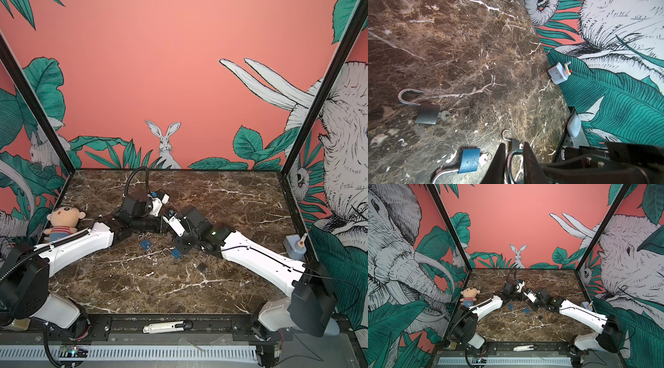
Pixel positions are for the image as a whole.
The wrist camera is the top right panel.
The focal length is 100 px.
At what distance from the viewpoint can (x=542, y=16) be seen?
22.88 inches

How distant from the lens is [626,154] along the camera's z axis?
8.5cm

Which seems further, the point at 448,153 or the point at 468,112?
the point at 468,112

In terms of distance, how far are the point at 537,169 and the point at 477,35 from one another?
0.321 meters

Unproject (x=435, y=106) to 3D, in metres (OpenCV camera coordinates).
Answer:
(-0.137, 0.031, 0.186)

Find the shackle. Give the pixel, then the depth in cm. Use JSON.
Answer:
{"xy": [507, 160], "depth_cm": 8.4}

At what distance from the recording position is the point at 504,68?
1.102 feet

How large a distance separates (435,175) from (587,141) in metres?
0.778

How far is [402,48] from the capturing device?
18.3 centimetres

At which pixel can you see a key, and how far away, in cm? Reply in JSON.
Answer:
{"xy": [444, 115], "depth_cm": 19.6}

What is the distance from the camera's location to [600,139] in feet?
2.052

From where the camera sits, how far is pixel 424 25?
213 millimetres

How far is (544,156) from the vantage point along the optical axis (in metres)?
0.362

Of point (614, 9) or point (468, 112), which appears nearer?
point (468, 112)

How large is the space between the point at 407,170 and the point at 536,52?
51.8cm

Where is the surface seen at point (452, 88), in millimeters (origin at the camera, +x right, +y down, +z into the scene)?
(-128, -1, 221)

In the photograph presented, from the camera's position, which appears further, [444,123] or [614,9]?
[614,9]

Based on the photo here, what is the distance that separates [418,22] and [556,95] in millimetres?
548

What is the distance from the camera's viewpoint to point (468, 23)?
28.5 cm
